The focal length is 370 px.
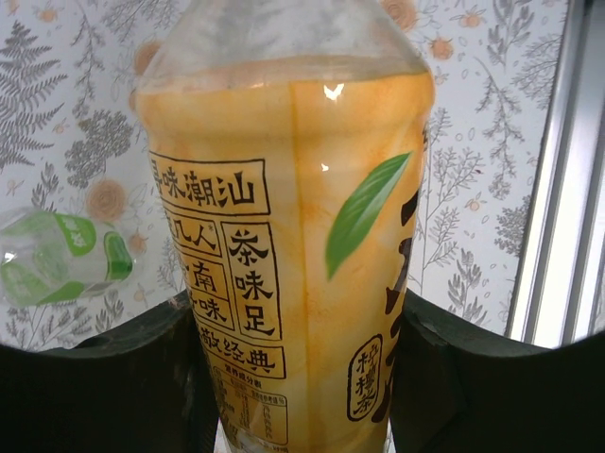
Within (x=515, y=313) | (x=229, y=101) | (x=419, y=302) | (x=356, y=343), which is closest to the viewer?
(x=229, y=101)

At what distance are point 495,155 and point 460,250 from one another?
0.090m

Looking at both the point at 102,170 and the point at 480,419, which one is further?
the point at 102,170

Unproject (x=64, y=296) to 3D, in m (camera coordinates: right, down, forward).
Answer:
(-0.169, 0.050, 0.264)

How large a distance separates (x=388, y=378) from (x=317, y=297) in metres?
0.041

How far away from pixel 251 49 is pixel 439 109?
0.310 metres

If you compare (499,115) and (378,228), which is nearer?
(378,228)

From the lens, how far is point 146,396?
69 millimetres

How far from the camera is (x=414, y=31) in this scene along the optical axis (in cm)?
34.0

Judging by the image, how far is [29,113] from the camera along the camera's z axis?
375mm

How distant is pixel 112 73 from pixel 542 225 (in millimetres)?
427

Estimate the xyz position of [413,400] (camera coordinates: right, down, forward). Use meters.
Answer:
(0.028, 0.042, 0.088)

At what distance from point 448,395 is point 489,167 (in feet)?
0.981

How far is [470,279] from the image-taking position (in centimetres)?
31.4

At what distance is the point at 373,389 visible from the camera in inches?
3.44

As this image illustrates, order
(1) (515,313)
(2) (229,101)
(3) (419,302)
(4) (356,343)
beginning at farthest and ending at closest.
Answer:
1. (1) (515,313)
2. (3) (419,302)
3. (4) (356,343)
4. (2) (229,101)

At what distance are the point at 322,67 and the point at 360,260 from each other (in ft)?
0.108

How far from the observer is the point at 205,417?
0.101 m

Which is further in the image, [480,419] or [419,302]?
[419,302]

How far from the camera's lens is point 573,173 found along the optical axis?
1.029ft

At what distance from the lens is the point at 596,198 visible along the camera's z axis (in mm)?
310

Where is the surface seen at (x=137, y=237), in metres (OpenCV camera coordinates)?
(-0.153, 0.010, 0.349)

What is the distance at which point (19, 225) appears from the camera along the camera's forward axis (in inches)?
9.40
